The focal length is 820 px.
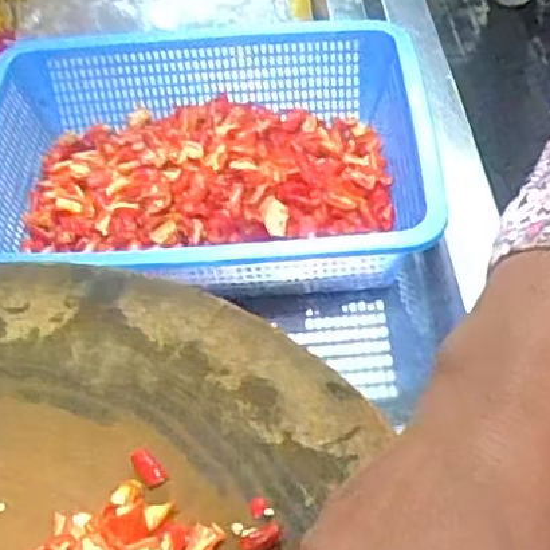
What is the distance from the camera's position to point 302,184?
0.544 m

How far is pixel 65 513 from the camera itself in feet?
1.170

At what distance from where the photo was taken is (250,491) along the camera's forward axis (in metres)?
0.364

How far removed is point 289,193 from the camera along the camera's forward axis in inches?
21.18

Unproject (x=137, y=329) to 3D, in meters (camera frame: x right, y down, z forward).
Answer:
(-0.071, 0.028, 0.420)

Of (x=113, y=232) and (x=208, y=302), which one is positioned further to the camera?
(x=113, y=232)

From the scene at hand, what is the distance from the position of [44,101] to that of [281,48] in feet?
0.603

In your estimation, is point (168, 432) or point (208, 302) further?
point (208, 302)

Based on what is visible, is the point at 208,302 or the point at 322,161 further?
the point at 322,161

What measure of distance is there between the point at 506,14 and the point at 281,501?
2.039 metres

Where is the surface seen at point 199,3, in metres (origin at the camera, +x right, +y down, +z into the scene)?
(-0.076, -0.274, 0.811)

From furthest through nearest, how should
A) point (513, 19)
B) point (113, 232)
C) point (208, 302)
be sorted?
point (513, 19) > point (113, 232) > point (208, 302)

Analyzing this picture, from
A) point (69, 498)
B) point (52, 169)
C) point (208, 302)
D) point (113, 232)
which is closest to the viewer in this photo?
point (69, 498)

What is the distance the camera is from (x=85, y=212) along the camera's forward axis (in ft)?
1.838

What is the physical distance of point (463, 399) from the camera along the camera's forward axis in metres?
0.235

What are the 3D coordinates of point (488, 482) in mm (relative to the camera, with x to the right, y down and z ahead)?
(56, 54, 215)

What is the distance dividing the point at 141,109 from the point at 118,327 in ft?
0.854

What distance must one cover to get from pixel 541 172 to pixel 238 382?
18.1cm

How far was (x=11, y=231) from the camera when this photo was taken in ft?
1.818

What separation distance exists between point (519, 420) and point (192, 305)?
0.778 ft

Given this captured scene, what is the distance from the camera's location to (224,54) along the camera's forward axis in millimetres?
607

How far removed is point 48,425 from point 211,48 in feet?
1.072

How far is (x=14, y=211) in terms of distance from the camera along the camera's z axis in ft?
1.867
